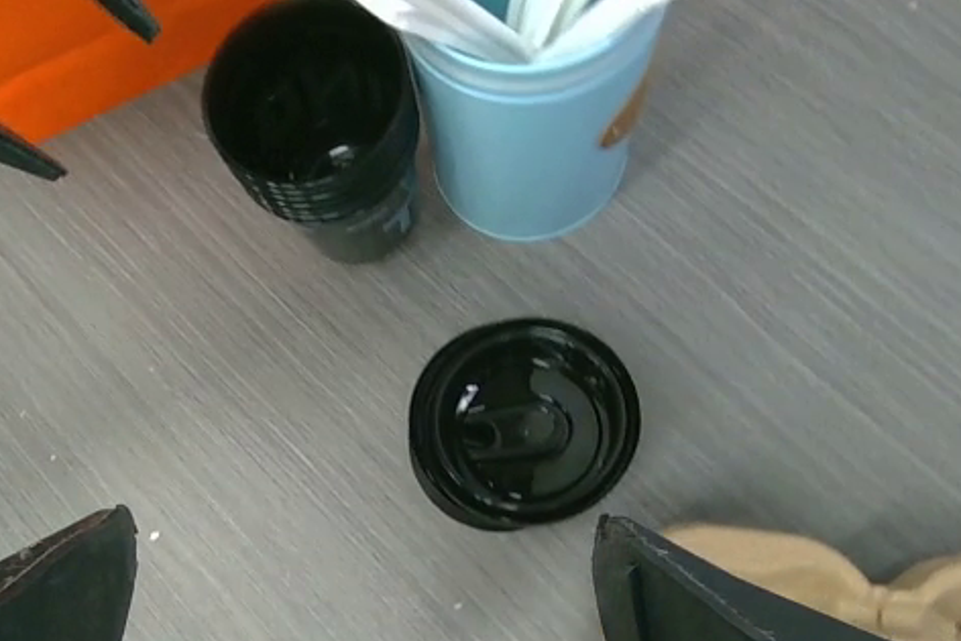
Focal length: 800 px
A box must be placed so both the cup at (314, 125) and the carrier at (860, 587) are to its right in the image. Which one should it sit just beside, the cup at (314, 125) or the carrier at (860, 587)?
the cup
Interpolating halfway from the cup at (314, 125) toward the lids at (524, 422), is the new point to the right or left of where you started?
right
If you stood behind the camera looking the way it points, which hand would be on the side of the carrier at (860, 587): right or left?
right
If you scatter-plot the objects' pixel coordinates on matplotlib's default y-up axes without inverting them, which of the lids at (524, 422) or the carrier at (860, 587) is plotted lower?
the lids
